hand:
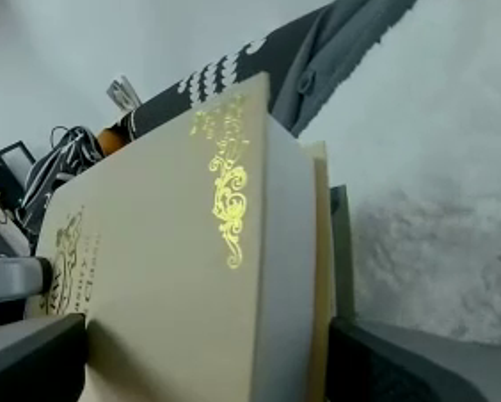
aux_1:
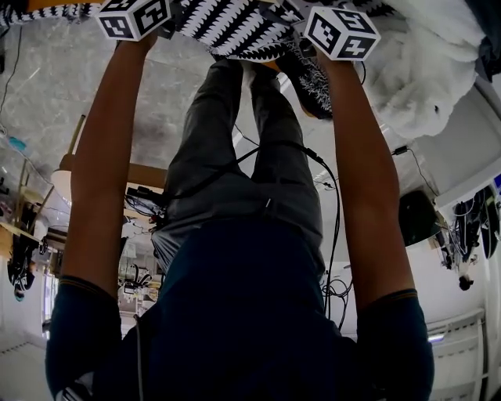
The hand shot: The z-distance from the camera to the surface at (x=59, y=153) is eight hundred ninety-one millimetres.
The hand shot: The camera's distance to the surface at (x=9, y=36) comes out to one thousand eight hundred fifteen millimetres.
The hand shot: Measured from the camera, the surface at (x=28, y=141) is two thousand one hundred twenty millimetres away.
